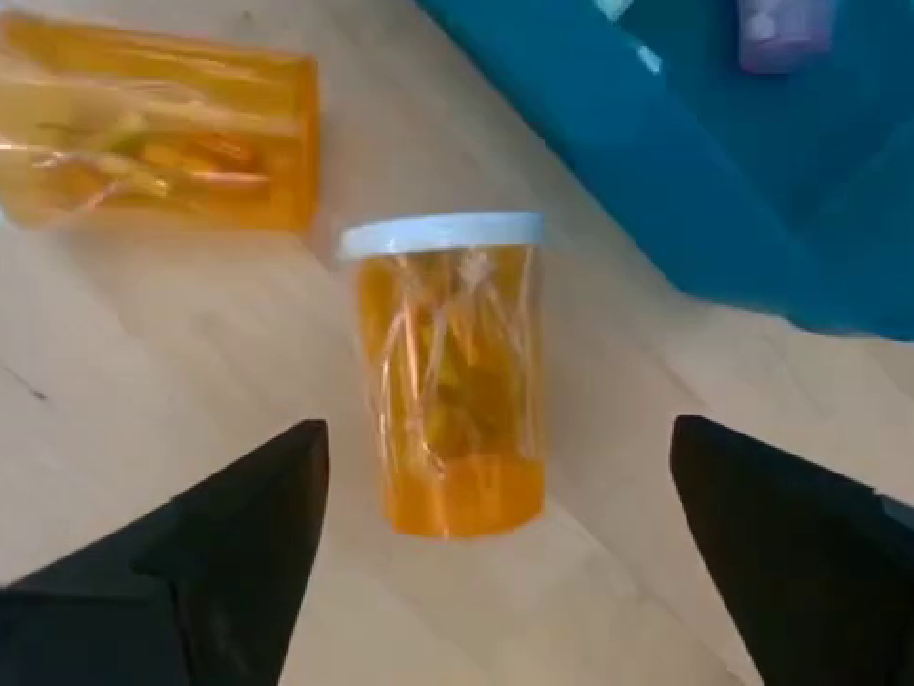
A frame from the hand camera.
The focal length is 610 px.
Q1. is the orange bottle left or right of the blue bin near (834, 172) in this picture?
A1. Left

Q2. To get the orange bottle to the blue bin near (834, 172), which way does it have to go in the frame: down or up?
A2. Up

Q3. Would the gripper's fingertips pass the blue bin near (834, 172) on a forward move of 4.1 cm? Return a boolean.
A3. False

